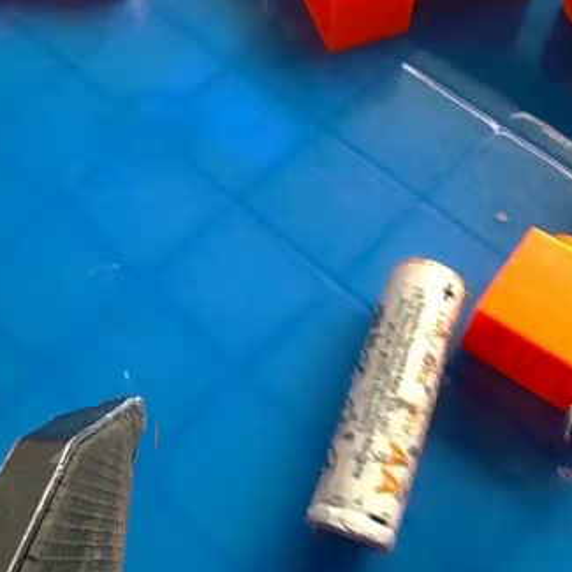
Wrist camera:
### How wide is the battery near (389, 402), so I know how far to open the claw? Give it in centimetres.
1.3 cm

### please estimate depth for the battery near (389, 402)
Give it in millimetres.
107 mm

